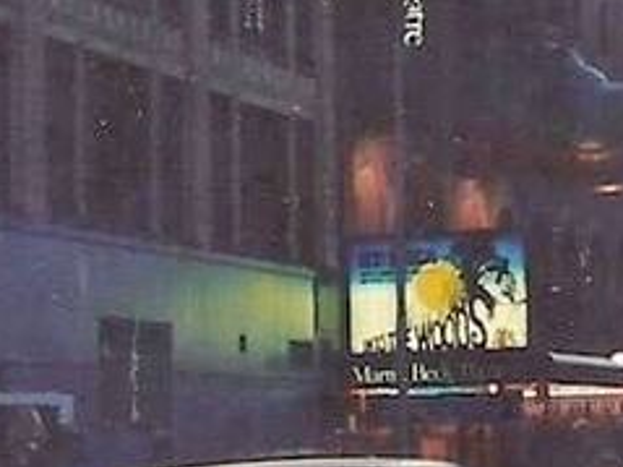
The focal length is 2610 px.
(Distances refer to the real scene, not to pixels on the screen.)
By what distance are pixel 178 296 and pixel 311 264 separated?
6.76 meters

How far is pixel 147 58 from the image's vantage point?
40781 mm

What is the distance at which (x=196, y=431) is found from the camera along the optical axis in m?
42.2

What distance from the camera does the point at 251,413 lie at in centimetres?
4451

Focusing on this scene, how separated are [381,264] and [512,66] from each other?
1947 centimetres

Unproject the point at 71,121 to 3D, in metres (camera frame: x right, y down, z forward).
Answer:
(-3.51, -1.65, 38.09)

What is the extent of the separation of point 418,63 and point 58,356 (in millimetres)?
26866

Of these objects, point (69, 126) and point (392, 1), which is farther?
point (392, 1)

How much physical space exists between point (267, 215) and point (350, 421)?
15.0 feet

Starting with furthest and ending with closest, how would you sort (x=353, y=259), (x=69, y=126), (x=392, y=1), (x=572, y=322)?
(x=572, y=322), (x=392, y=1), (x=353, y=259), (x=69, y=126)

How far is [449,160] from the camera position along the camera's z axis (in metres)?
61.8

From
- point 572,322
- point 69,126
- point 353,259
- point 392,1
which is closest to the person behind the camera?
point 69,126

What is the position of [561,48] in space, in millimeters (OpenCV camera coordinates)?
(6186, -4598, 65610)

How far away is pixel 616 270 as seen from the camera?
7291 cm

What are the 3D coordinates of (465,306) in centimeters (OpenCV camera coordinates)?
(258, 123, 4440)

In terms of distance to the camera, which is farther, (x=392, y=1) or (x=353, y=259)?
(x=392, y=1)

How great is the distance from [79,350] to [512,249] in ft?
32.9

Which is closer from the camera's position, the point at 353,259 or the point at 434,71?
the point at 353,259

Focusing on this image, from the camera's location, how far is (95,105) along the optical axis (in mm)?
39304

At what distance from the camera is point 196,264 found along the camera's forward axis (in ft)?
139

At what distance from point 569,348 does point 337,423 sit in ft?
53.7

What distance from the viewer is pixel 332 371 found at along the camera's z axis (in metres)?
47.8

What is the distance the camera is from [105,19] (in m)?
39.5
